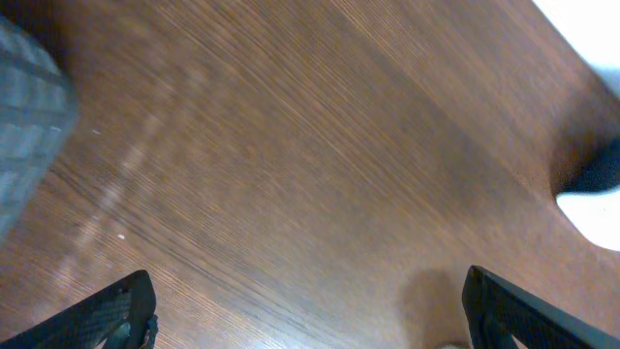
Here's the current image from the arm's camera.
1. Along the approach vector, what's the offset from the TCP to the grey basket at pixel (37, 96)? Use inches.
4.3 inches
2. What planar move lines the claw up with the grey basket, no forward motion? Use inches.
left: 6.2 inches, up: 1.3 inches
